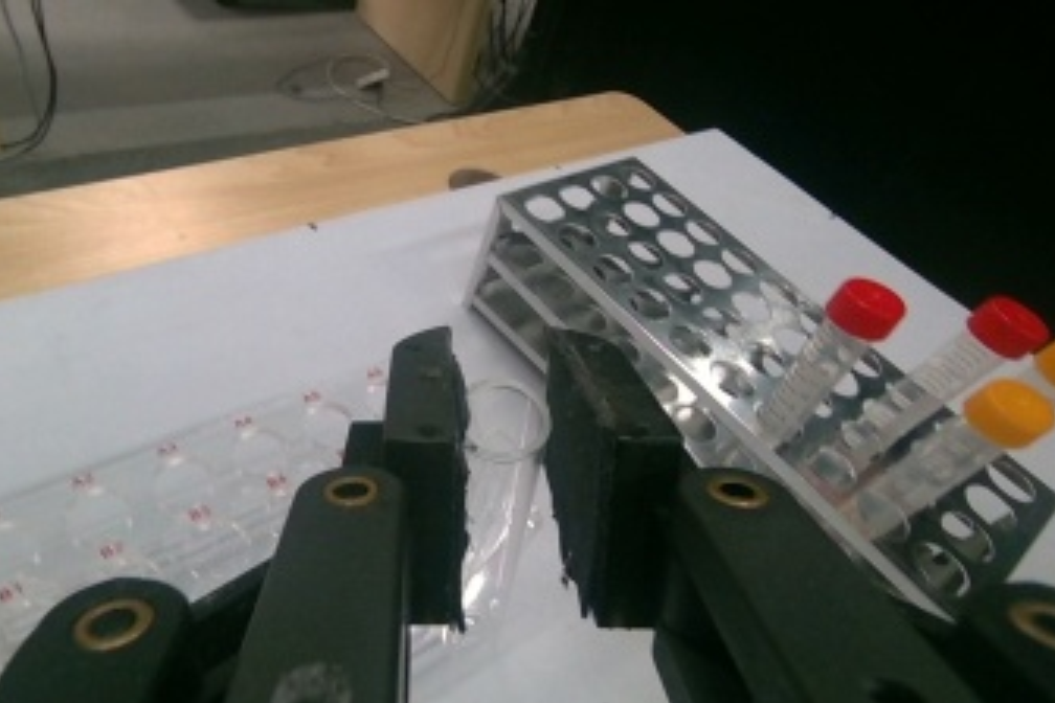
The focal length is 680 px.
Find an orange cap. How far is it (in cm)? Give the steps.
Location: (1009, 412)
Endpoints: (987, 436), (1033, 389)
Span in pixels = sqrt((1033 - 987)^2 + (436 - 389)^2) = 66 px
Physical span: about 2.1 cm
Distance from the camera = focal length * physical span / span in pixels = 680 * 2.1 / 66 = 21.6 cm
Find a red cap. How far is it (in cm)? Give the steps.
Location: (868, 309)
Endpoints: (839, 291), (894, 328)
Span in pixels = sqrt((894 - 839)^2 + (328 - 291)^2) = 66 px
Physical span: about 2.0 cm
Distance from the camera = focal length * physical span / span in pixels = 680 * 2.0 / 66 = 20.6 cm
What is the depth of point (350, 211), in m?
0.44
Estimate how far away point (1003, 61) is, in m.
0.79
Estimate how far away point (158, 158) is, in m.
1.53
